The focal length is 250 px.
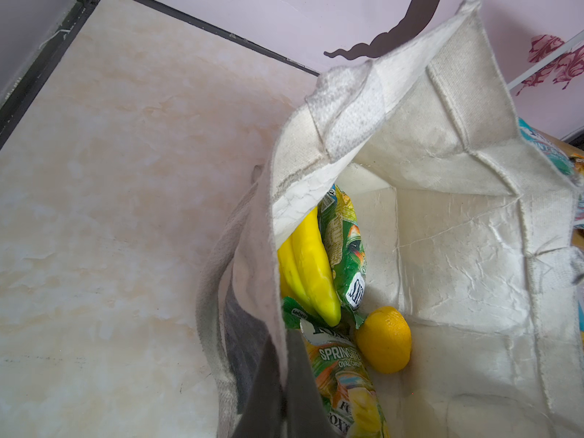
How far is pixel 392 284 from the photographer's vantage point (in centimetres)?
33.2

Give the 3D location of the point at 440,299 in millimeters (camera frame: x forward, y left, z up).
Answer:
(293, -169, -86)

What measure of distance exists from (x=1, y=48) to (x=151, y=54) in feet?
0.613

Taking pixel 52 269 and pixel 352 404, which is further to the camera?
pixel 52 269

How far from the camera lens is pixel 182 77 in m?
0.398

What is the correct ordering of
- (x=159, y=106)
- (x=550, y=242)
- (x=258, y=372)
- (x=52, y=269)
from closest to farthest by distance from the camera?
(x=258, y=372), (x=550, y=242), (x=52, y=269), (x=159, y=106)

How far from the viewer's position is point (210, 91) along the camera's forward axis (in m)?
0.410

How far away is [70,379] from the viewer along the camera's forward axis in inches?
9.31

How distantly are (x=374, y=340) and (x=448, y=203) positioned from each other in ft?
0.521

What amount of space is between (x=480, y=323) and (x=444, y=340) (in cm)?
4.0

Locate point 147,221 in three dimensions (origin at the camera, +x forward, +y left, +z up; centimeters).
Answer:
(30.7, 18.7, -0.3)

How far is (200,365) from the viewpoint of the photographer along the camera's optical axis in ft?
0.926

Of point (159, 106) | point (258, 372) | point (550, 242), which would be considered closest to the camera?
point (258, 372)

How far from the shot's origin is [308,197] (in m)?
0.137

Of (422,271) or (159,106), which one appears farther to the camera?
(159,106)

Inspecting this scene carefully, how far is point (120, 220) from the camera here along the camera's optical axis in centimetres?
29.5

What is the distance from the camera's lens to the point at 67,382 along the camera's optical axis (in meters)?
0.235

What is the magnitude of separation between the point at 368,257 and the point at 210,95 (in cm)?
35.4

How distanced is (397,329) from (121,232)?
34.1cm

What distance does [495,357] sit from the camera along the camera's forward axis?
0.804 ft

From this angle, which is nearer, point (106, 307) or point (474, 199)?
point (474, 199)

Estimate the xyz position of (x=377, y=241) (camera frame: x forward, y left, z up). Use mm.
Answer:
(340, -115, -28)

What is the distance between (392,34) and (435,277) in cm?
46.3
